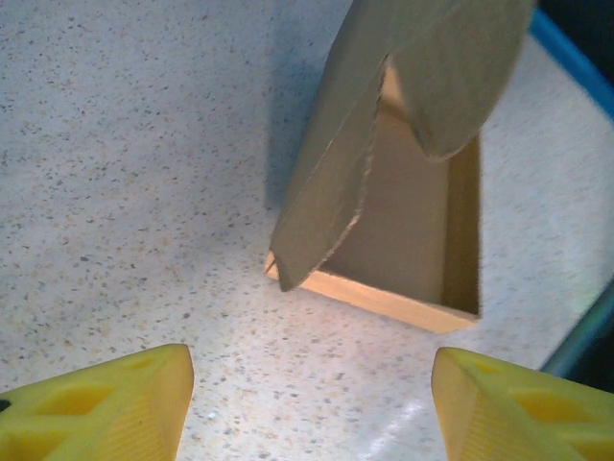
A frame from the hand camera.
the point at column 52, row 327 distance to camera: 21.9 cm.
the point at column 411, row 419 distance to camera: 25.7 cm.
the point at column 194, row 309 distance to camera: 24.5 cm.
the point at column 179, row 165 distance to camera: 28.1 cm.
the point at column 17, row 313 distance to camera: 21.7 cm.
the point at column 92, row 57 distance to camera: 29.5 cm.
